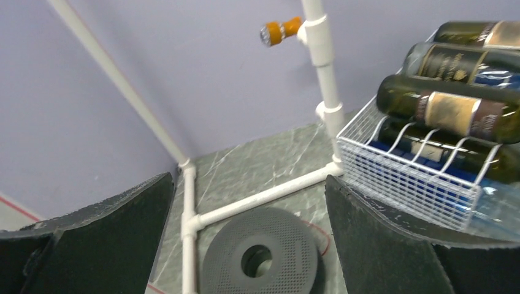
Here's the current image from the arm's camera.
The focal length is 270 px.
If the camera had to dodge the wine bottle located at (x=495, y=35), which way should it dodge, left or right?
Left.
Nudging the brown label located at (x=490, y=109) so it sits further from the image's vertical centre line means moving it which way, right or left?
Right.
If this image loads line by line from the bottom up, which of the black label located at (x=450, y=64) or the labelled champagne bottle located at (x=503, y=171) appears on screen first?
The labelled champagne bottle.
